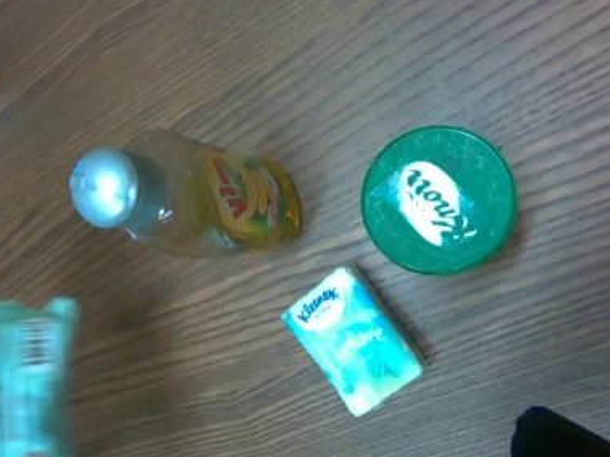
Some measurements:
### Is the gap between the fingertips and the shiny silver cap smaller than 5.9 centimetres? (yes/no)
No

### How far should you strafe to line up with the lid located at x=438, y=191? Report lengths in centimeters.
7.3 right

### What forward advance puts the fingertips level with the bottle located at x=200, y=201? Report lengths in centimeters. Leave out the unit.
14.5

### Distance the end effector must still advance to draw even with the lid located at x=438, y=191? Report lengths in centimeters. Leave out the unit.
14.0

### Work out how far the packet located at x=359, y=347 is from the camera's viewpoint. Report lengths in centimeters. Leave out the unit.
29.5

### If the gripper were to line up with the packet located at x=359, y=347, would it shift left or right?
right

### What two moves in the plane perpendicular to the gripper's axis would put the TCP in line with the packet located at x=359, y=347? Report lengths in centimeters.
5.3 right / 10.7 down

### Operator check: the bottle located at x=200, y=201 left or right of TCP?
left

